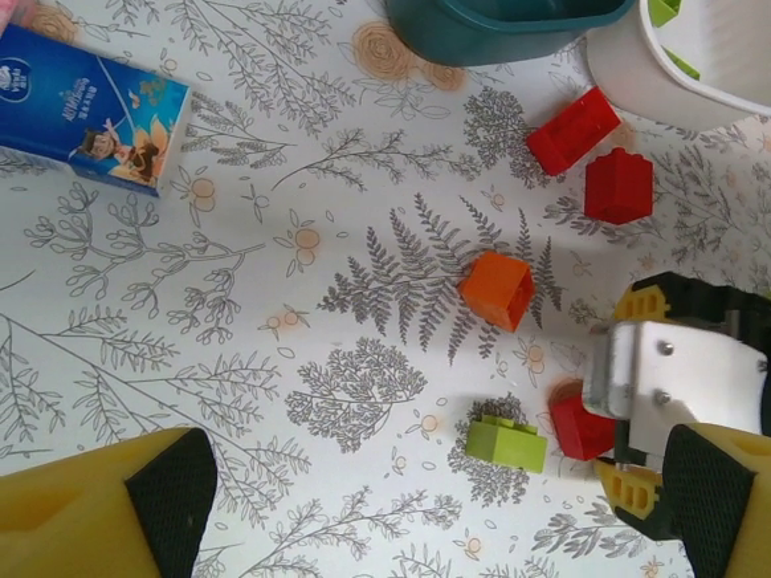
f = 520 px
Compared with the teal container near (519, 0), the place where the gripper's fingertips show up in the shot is lower.
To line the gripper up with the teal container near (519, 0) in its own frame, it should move 6.2 cm right and 7.9 cm up.
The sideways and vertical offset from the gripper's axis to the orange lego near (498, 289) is 3.7 cm right and 7.0 cm down.
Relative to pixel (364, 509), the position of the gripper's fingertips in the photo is higher.
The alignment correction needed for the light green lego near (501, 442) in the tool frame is 3.6 cm right and 13.0 cm down.
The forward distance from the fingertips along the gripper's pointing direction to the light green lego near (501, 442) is 13.1 cm.
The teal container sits 36.6 cm from the camera.
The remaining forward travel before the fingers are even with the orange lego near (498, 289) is 18.5 cm.
